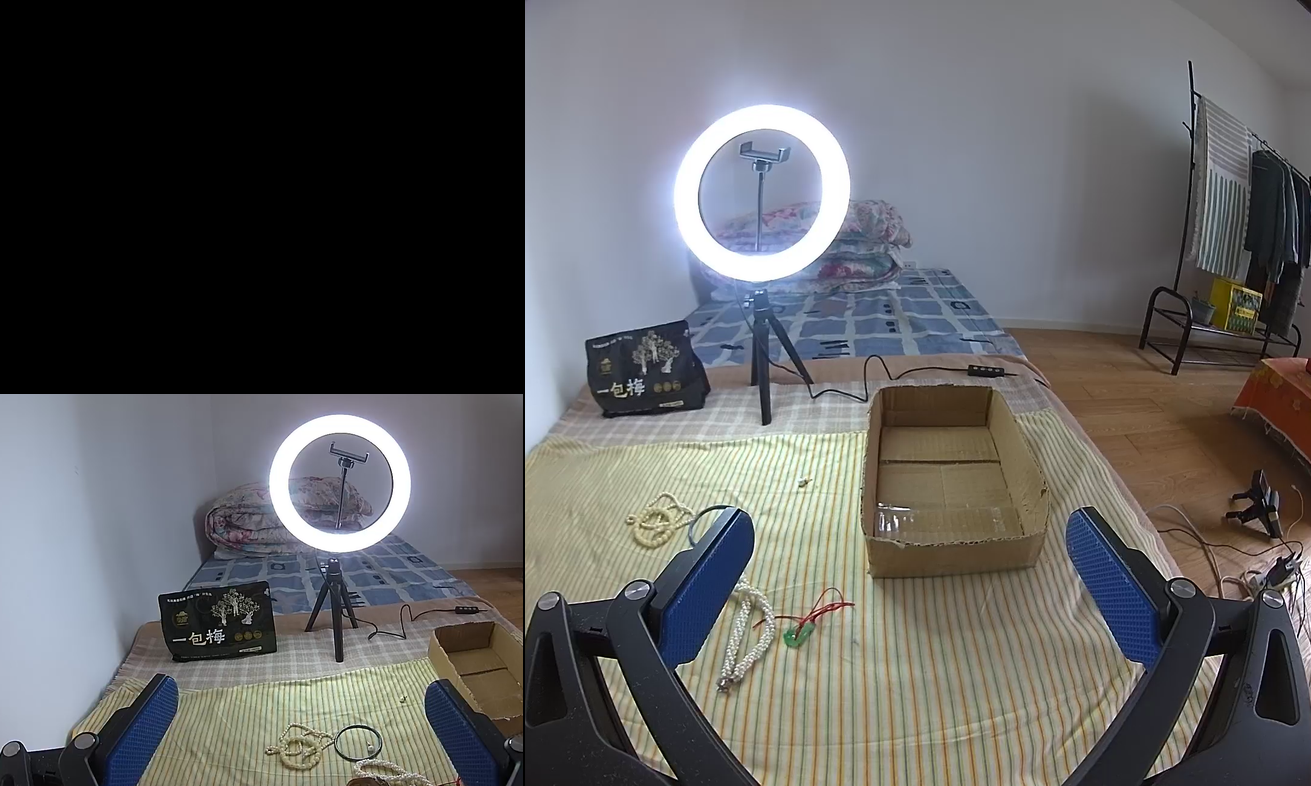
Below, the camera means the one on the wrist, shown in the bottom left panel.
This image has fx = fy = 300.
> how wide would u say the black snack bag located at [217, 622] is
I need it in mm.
150 mm
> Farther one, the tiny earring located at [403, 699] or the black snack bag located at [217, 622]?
The black snack bag
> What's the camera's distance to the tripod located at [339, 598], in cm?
60.2 cm
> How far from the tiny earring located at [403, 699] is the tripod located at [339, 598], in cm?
23.9 cm
